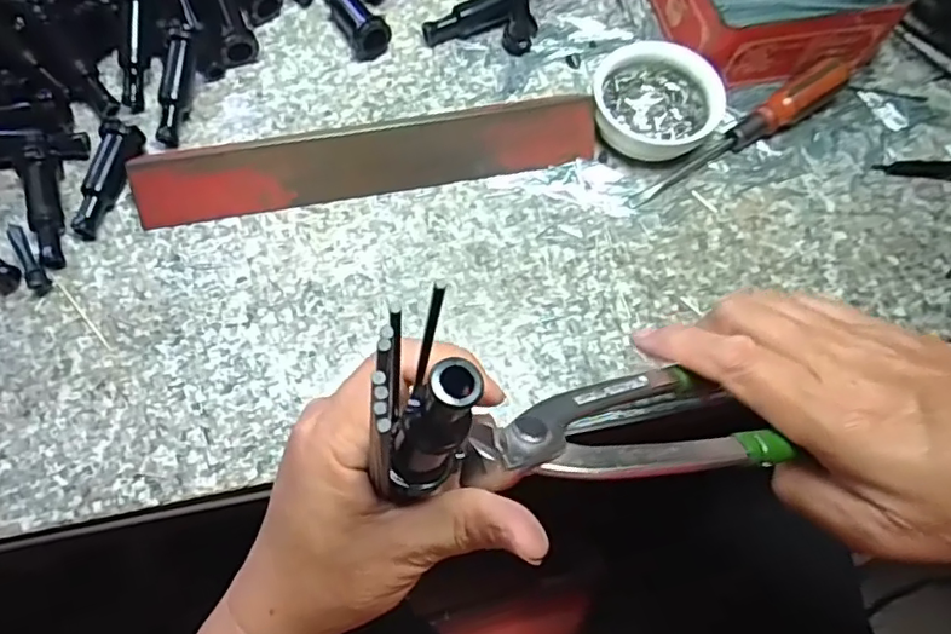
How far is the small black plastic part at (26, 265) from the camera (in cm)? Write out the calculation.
Edges: (10, 224), (45, 295)
Real size across the view: about 4.2 cm
Size in the image = sqrt((45 - 10)^2 + (295 - 224)^2) = 79 px
Focal length: about 680 px
Depth = focal length * real size / size in the image = 680 * 4.2 / 79 = 36.2 cm
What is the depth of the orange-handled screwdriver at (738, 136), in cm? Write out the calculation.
Edges: (638, 199), (859, 62)
Real size across the view: about 14.9 cm
Size in the image = sqrt((859 - 638)^2 + (199 - 62)^2) = 260 px
Depth = focal length * real size / size in the image = 680 * 14.9 / 260 = 39.0 cm
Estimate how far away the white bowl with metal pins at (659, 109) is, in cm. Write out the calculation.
Edges: (593, 101), (727, 101)
Real size across the view: about 7.8 cm
Size in the image = 727 - 593 = 134 px
Depth = focal length * real size / size in the image = 680 * 7.8 / 134 = 39.6 cm
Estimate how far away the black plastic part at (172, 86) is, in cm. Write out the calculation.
Edges: (182, 23), (169, 149)
Real size across the view: about 7.3 cm
Size in the image = sqrt((182 - 169)^2 + (149 - 23)^2) = 127 px
Depth = focal length * real size / size in the image = 680 * 7.3 / 127 = 39.1 cm
